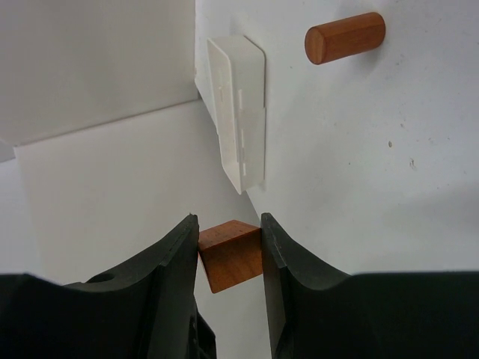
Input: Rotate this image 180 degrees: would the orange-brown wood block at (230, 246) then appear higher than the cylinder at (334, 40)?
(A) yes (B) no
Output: A
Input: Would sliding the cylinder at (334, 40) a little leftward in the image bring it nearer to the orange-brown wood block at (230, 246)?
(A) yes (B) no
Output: A
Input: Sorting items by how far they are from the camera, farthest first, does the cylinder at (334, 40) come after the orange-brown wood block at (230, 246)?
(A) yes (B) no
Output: B
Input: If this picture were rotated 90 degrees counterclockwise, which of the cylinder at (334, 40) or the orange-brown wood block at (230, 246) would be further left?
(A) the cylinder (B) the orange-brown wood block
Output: A
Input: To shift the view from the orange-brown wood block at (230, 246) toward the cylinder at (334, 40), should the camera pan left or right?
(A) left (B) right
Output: B
